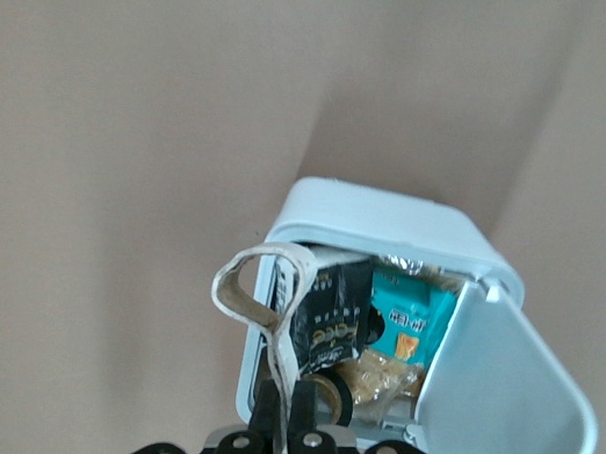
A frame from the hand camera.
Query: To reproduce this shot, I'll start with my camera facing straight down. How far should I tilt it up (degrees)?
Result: 22 deg
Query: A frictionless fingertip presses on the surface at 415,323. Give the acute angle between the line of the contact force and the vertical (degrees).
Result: 3 deg
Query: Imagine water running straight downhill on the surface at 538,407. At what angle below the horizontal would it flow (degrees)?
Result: 83 deg
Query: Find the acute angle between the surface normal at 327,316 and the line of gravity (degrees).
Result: 32 deg
